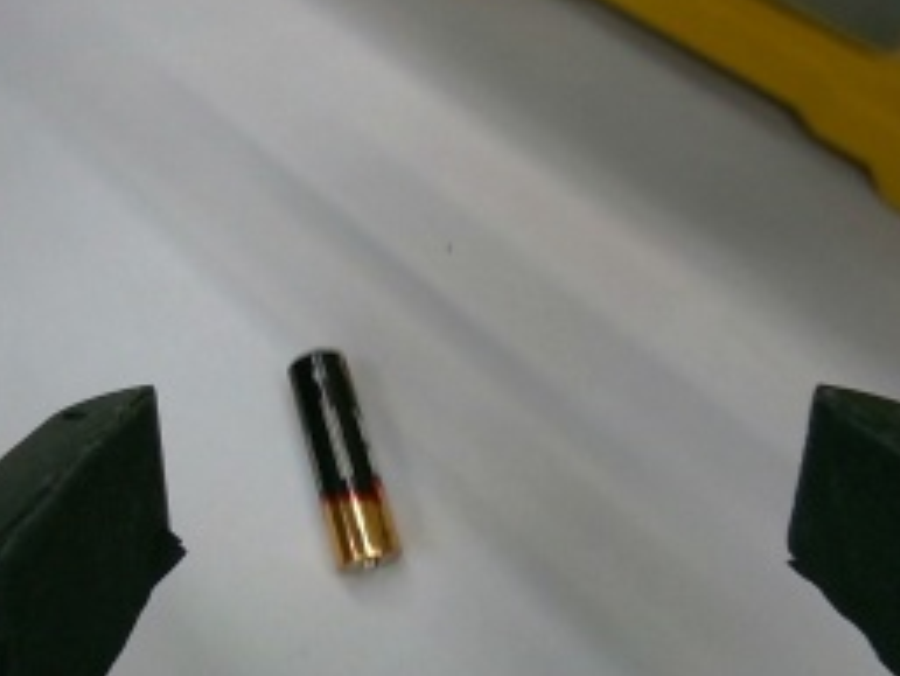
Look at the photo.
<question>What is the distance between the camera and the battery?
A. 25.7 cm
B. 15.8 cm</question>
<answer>B</answer>
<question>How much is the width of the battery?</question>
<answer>1.2 cm</answer>
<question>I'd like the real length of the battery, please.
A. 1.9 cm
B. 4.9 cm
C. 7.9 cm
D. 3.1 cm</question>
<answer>B</answer>
